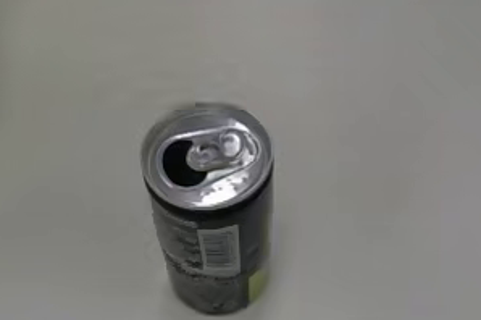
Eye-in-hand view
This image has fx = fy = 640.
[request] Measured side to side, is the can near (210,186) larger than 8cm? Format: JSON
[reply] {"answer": false}
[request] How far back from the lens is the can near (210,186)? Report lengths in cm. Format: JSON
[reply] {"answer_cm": 24.4}
